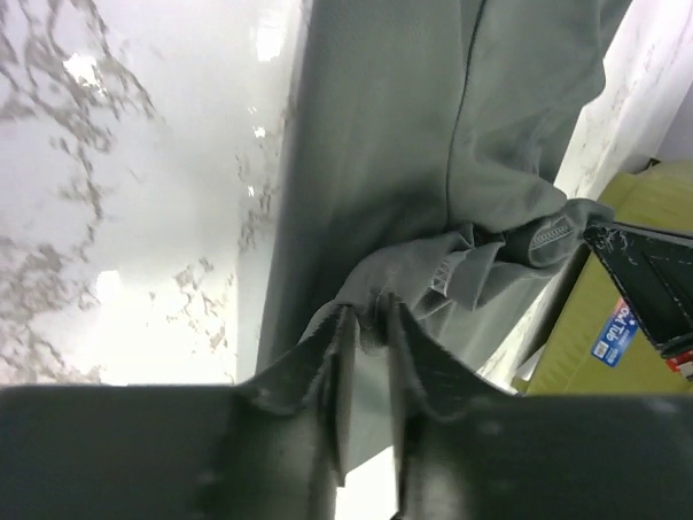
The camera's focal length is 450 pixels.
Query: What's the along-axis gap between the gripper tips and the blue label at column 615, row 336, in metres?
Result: ~0.147 metres
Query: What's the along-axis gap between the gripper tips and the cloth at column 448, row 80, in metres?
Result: ~0.075 metres
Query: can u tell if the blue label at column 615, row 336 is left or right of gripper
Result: right
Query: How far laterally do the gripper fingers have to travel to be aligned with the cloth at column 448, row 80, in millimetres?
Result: 30 millimetres right
